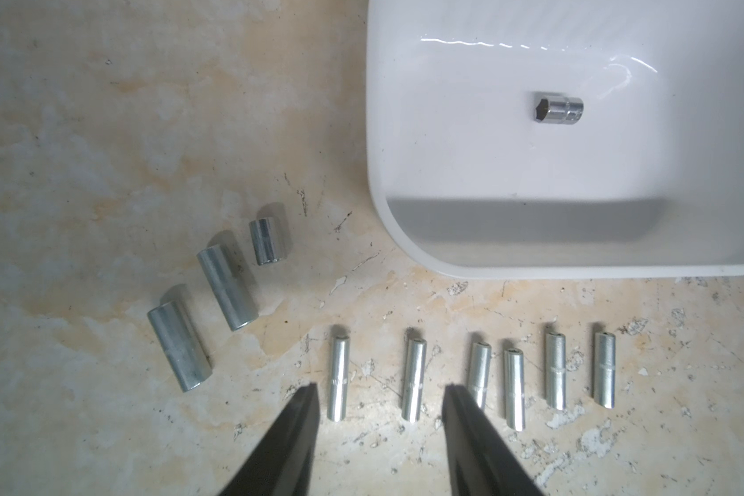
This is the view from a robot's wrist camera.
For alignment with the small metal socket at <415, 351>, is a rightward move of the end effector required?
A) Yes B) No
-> A) Yes
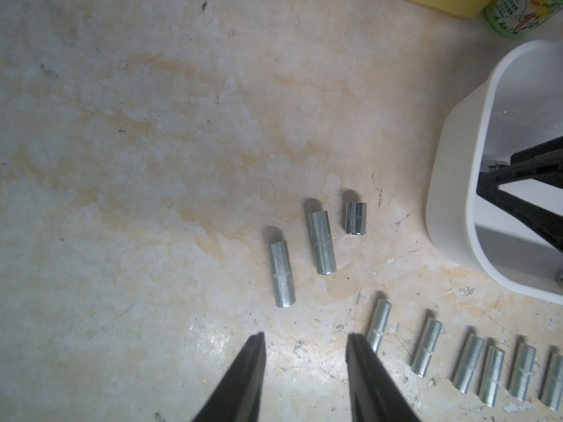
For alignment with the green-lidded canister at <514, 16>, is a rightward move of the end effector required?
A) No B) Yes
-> B) Yes
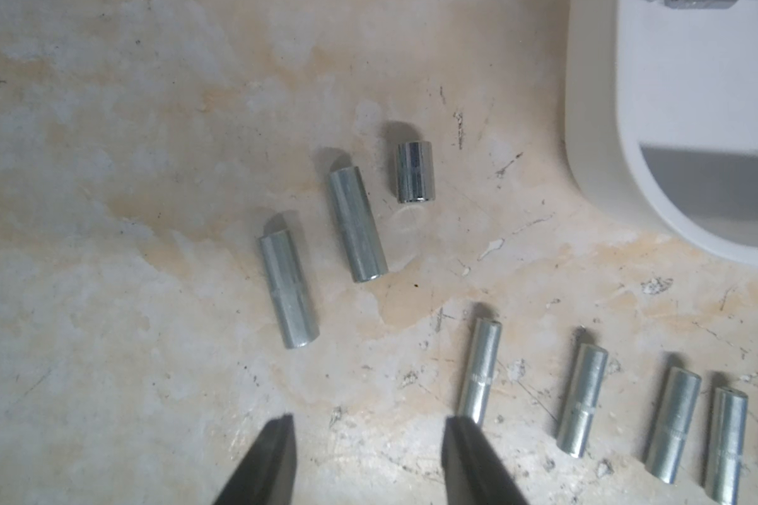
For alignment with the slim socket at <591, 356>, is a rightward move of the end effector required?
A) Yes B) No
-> A) Yes
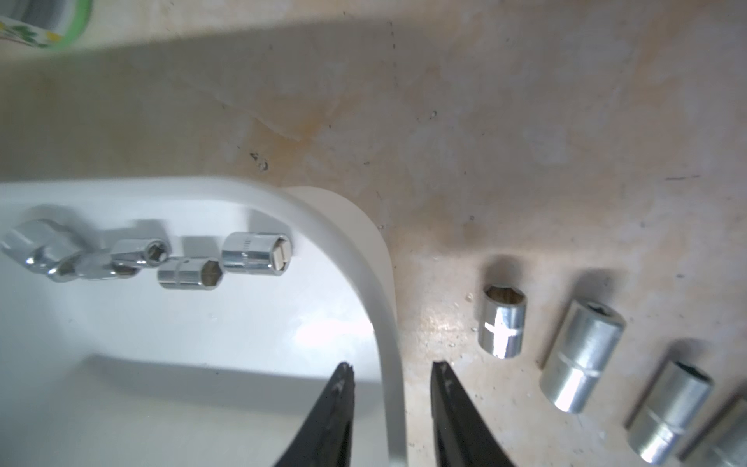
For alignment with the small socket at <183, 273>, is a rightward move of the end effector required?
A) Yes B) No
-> B) No
